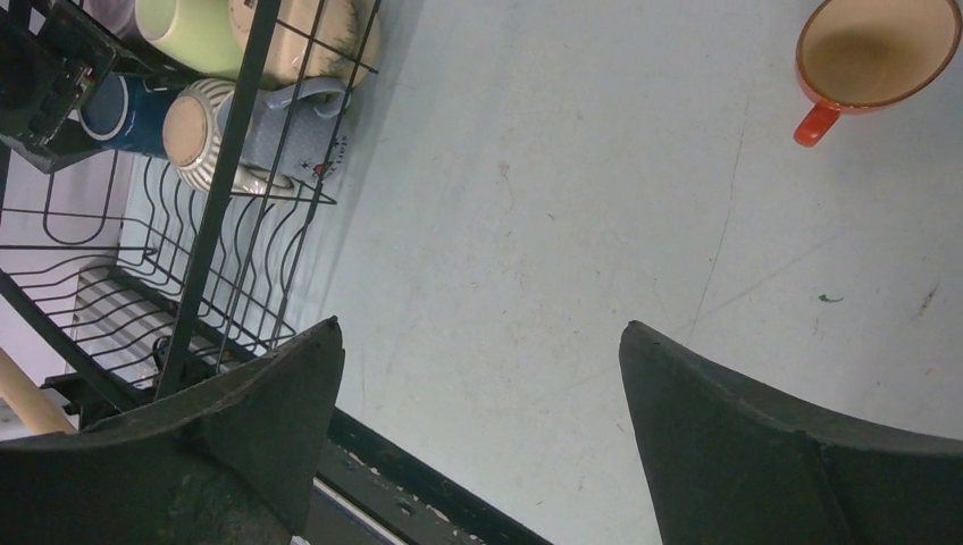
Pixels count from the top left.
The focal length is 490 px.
Suppose the lens faces south horizontally: is the dark blue cup at pixel (125, 110) more to the east or west of the image centre? Return JSON. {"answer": "east"}
If a spotlight sweeping sideways lit the handle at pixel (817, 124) first and then the dark blue cup at pixel (125, 110), which way was it moving, right or left? Return JSON. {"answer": "left"}
Would the handle need a longer hook than the dark blue cup at pixel (125, 110) to pull it in to the camera? Return JSON. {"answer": "no"}
If a portrait-mode effect kept the foreground crisp and blurred the background, which of the handle or the dark blue cup at pixel (125, 110) would end up sharper? Return JSON. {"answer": "the handle"}
